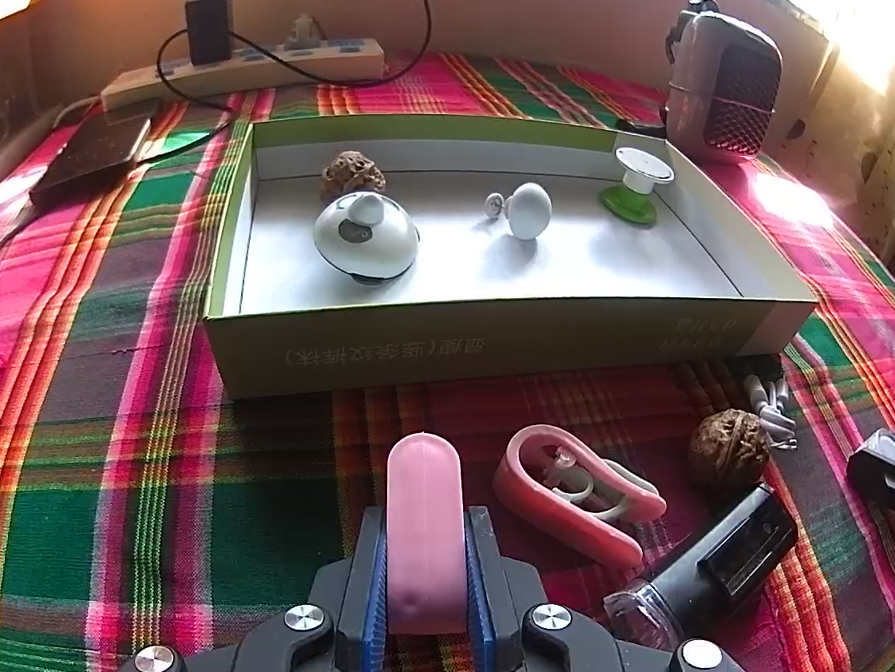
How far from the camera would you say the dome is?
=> approximately 7.0in
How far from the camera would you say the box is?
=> approximately 5.9in
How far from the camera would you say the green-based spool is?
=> approximately 8.8in
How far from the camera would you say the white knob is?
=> approximately 7.9in
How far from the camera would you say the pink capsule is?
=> approximately 4.2in
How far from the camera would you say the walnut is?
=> approximately 7.7in
